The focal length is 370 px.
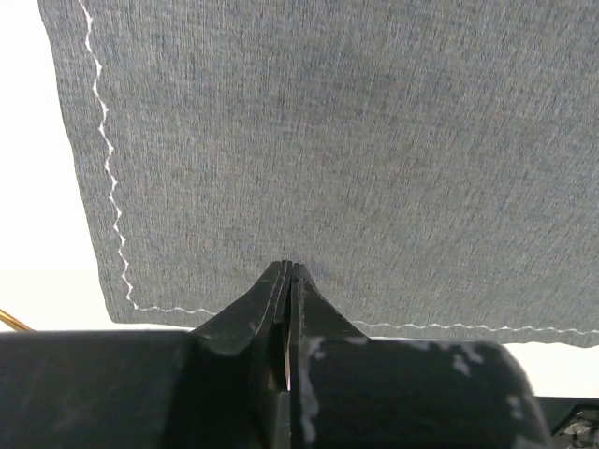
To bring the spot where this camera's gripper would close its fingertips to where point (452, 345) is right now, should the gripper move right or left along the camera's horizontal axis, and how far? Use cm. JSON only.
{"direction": "right", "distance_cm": 1.8}

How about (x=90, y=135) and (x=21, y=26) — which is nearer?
(x=21, y=26)

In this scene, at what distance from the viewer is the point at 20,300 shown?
287mm

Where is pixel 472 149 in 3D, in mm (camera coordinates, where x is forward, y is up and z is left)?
(225, 49, -104)

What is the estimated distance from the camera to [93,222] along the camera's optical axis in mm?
244

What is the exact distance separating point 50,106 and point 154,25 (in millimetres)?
76

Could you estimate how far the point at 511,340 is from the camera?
342mm

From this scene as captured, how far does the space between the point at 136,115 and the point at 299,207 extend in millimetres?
112

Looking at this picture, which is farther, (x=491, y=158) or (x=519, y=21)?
(x=491, y=158)

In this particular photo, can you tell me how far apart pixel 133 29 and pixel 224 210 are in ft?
0.37

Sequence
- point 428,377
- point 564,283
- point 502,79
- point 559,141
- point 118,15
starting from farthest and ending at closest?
point 564,283 → point 559,141 → point 502,79 → point 118,15 → point 428,377

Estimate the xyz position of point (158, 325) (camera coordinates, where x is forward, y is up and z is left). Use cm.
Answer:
(30.9, -8.2, 12.3)

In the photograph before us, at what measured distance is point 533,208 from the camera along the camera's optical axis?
253 millimetres

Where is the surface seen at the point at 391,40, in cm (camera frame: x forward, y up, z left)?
(18.7, 9.6, -4.5)

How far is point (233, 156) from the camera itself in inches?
8.72

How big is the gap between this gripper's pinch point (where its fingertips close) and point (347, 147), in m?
0.10

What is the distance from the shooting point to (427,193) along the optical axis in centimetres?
24.3

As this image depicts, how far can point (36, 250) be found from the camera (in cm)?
25.8

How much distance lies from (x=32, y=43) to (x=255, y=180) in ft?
0.43

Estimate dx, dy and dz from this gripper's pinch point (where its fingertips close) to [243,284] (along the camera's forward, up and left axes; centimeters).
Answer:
(13.5, -2.8, 4.2)

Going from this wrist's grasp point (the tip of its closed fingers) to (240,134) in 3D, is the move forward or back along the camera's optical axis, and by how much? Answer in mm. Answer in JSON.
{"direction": "forward", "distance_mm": 63}

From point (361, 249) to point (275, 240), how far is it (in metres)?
0.06

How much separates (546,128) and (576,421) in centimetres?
41.7

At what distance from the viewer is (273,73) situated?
19.5 cm

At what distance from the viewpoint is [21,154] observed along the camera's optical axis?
0.21 metres

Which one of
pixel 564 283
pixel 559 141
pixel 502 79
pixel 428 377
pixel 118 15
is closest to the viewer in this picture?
pixel 428 377

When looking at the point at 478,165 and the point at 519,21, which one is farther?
the point at 478,165
